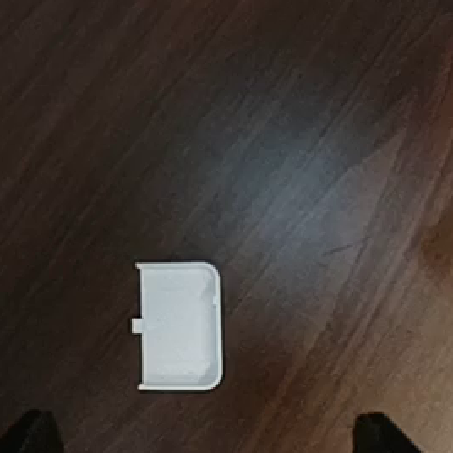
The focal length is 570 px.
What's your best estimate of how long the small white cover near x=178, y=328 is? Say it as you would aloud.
six centimetres
